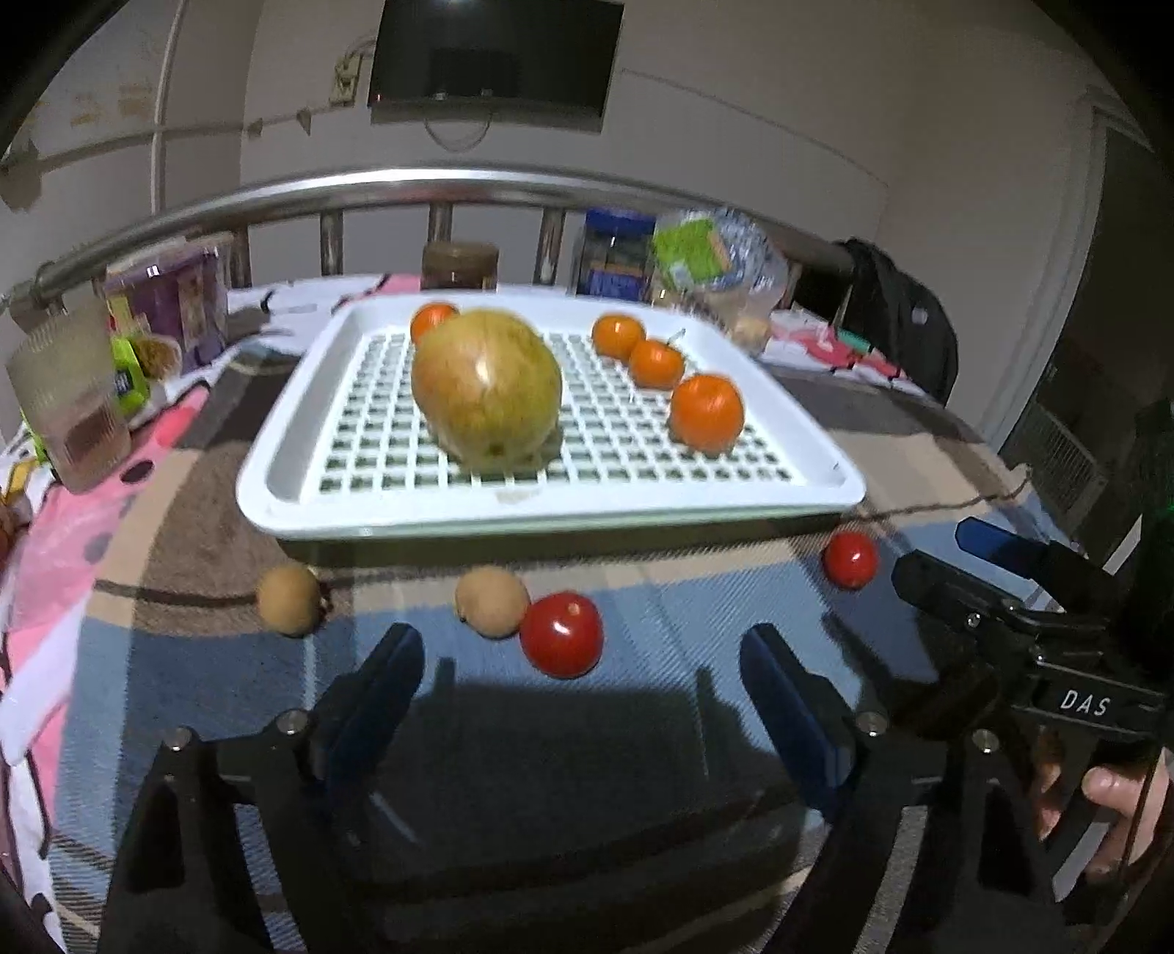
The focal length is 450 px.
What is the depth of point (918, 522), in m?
0.268
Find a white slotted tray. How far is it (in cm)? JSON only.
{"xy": [344, 459], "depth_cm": 20.4}
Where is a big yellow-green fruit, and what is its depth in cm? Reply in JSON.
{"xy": [486, 382], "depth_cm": 17.1}
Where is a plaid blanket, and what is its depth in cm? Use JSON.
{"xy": [617, 809], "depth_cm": 12.1}
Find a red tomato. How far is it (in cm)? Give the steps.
Pixel: (560, 630)
Endpoints: (519, 635), (602, 635)
Apparent size = 602 - 519 = 83 px
Actual size ≈ 2.8 cm
Distance from the camera = focal length * actual size / apparent size = 450 * 2.8 / 83 = 15.2 cm
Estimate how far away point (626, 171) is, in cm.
126.9
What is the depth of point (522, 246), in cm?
140.8
